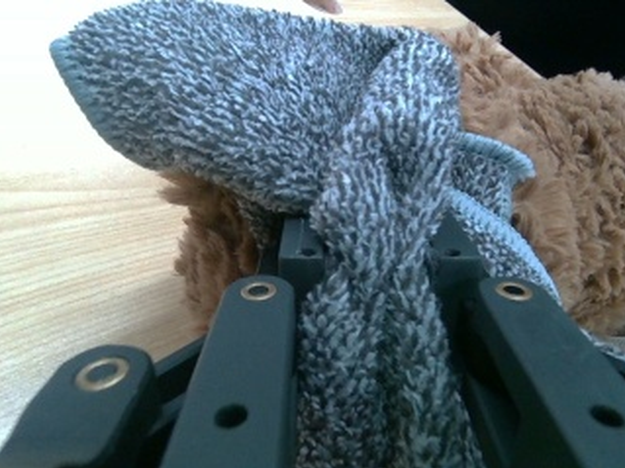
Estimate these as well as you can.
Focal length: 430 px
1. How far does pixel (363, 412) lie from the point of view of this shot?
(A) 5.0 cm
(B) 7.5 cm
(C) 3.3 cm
(B)
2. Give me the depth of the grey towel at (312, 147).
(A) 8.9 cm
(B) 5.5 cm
(A)
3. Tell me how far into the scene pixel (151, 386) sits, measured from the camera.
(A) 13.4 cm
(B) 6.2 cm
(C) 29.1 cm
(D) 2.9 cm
(B)
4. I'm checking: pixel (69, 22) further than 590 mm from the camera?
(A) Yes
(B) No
(B)
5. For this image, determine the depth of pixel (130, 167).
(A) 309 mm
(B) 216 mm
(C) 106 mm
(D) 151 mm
(B)
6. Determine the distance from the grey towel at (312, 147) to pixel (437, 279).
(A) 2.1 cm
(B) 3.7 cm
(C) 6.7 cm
(B)
